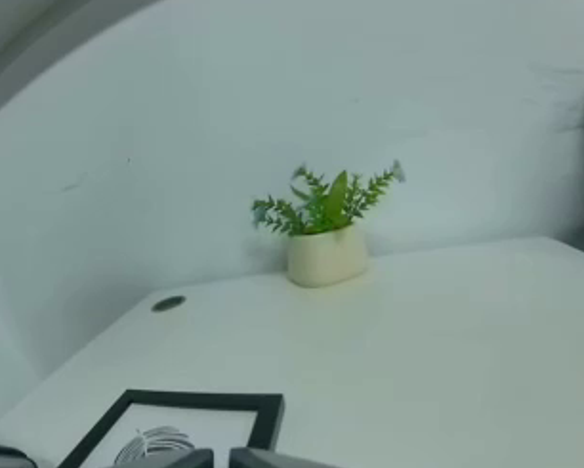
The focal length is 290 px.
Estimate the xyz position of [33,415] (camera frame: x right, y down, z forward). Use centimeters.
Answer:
(-28.1, 19.1, 19.1)

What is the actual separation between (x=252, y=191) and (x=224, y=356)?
331 mm

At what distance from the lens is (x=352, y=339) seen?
0.289 meters

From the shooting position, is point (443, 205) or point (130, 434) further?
point (443, 205)

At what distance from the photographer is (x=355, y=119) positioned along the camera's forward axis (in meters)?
0.515

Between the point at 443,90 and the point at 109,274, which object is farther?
the point at 109,274

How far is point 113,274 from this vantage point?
588 millimetres

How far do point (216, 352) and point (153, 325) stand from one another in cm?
16.6

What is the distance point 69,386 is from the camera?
0.809 feet

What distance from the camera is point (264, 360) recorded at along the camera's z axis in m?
0.271

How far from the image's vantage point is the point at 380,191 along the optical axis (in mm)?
459

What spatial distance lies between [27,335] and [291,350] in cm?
94.8

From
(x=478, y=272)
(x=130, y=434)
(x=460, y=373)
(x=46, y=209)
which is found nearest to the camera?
(x=130, y=434)

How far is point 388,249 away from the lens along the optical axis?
54.6 cm

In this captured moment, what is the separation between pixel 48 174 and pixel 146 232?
1.007 ft

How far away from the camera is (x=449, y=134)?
0.510 metres

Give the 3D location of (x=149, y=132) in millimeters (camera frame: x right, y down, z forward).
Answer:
(-268, -213, 530)

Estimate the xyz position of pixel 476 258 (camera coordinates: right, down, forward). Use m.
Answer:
(0.296, 0.027, 0.451)

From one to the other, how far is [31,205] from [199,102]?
514mm

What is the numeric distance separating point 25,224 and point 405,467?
2.985 ft

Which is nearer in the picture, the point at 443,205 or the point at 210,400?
the point at 210,400

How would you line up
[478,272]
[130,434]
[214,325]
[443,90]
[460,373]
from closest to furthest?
1. [130,434]
2. [460,373]
3. [214,325]
4. [478,272]
5. [443,90]

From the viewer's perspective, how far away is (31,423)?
0.589 ft
